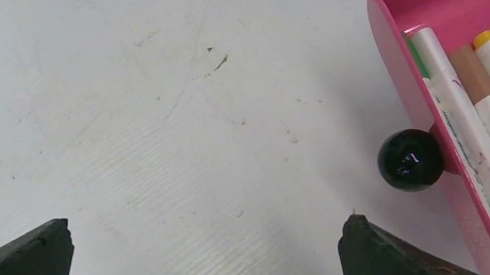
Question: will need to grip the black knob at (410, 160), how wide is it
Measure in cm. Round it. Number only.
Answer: 3

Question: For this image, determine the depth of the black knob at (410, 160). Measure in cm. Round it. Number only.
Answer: 22

